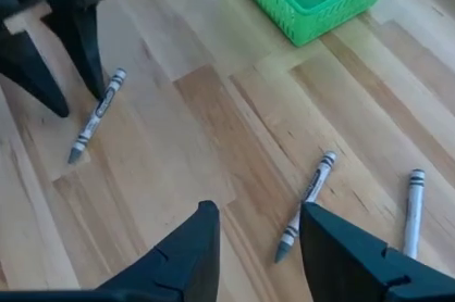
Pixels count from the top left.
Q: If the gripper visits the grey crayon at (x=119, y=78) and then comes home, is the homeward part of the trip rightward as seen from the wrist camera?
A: yes
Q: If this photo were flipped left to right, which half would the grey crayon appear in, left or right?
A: right
